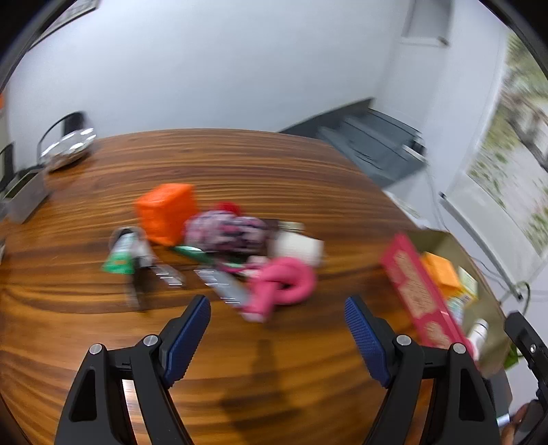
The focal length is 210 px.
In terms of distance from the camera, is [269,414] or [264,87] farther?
[264,87]

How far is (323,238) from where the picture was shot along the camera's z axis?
0.971ft

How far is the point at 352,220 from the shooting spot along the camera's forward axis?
349 mm

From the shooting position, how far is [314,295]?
22.3 cm

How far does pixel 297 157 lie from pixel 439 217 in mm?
1076

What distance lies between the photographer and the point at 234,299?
193mm

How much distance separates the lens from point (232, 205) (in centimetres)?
24.7

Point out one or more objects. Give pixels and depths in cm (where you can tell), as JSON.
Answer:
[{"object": "grey metal box", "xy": [24, 195]}, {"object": "orange cube", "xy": [166, 212], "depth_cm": 19.5}, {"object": "white cup", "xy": [298, 246], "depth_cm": 22.2}, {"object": "wooden table", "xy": [240, 359], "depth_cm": 15.7}, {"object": "pink patterned pouch", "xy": [226, 229], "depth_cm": 18.7}, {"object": "pink knotted toy", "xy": [284, 284], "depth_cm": 20.4}]

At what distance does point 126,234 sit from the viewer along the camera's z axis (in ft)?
0.658

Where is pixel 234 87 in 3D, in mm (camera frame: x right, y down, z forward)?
(-340, -1228, 1332)

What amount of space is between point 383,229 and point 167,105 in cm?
179.4

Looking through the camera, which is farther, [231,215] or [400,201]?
[400,201]

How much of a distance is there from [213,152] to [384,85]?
6.370 ft

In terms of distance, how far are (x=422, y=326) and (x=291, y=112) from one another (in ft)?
6.078

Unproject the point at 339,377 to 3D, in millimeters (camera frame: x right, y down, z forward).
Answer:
(57, 125, 158)

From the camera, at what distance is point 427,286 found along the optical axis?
0.200 meters

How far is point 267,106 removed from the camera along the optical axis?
1.509m

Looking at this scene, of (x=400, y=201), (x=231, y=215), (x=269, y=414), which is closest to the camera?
(x=269, y=414)
